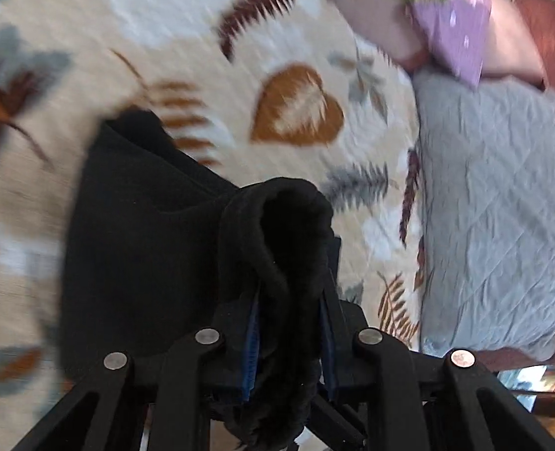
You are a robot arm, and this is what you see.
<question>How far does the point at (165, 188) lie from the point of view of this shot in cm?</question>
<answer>18.6 cm</answer>
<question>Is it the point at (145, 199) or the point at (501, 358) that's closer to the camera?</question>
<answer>the point at (145, 199)</answer>
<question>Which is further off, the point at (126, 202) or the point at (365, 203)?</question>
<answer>the point at (365, 203)</answer>
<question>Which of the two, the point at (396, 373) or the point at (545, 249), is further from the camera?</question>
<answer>the point at (545, 249)</answer>
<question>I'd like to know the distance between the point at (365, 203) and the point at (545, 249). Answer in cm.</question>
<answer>42.4 cm</answer>
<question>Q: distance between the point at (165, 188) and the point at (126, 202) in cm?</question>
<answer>2.7 cm</answer>
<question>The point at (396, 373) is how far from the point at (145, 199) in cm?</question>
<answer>17.1 cm</answer>
